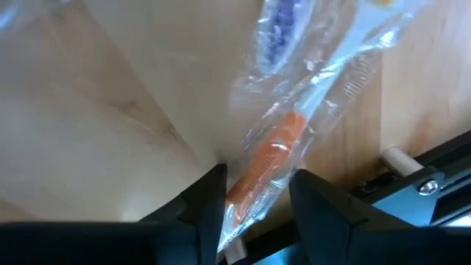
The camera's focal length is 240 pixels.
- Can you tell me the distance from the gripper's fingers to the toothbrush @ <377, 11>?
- 78 millimeters
